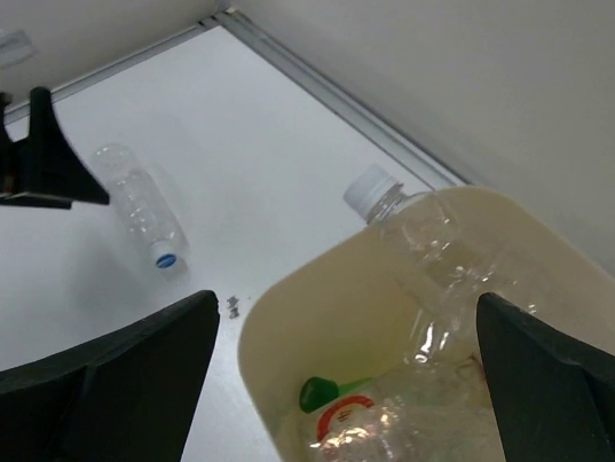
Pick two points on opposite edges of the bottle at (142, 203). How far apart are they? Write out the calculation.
Real size ≈ 6.4 cm
Edge pixels: (119, 217), (161, 193)
Apparent size = √((161 − 119)² + (217 − 193)²) = 48 px
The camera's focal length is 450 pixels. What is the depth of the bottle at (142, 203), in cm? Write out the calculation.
Distance = focal length × real size / apparent size = 450 × 6.4 / 48 = 60.0 cm
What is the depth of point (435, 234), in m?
0.279
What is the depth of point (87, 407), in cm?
8.0
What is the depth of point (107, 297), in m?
0.560
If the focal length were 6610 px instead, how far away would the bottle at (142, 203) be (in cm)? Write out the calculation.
Distance = focal length × real size / apparent size = 6610 × 6.4 / 48 = 881.3 cm
